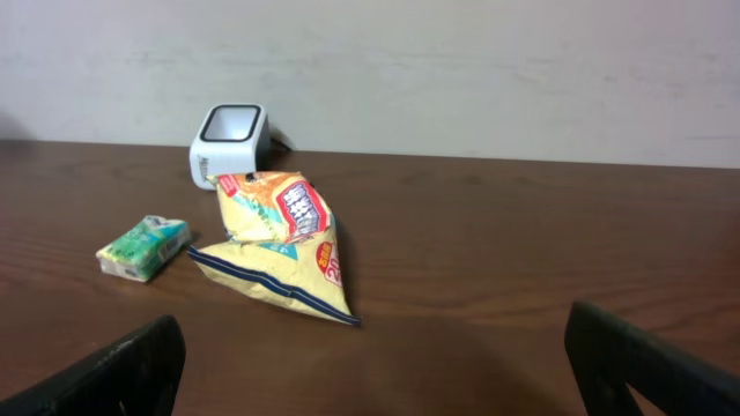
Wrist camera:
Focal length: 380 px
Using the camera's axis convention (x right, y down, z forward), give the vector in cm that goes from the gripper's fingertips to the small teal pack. (-21.2, 0.2, 25.7)
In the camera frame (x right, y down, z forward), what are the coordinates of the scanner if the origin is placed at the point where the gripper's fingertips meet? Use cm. (-17.3, -11.2, 38.6)
